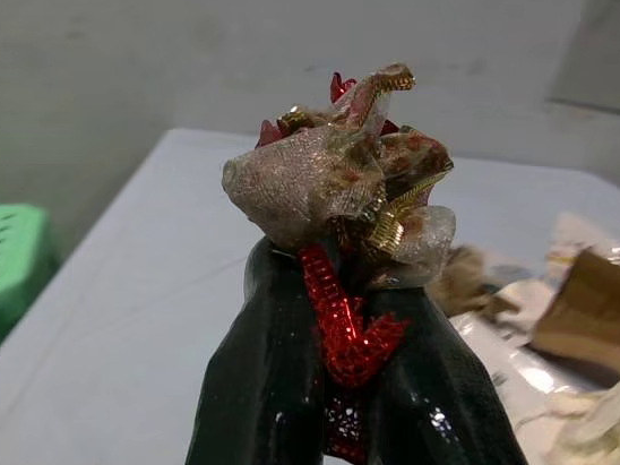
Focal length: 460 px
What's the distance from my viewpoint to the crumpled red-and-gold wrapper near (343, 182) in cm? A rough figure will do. Seen from the camera, the crumpled red-and-gold wrapper near (343, 182) lies at a depth of 7 centimetres.
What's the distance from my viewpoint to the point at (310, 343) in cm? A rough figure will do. Seen from the camera, the point at (310, 343) lies at a depth of 6 centimetres.
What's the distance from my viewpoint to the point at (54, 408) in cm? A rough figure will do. Seen from the camera, the point at (54, 408) lies at a depth of 23 centimetres.
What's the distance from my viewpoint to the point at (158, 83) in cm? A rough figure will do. Seen from the camera, the point at (158, 83) lies at a depth of 81 centimetres.
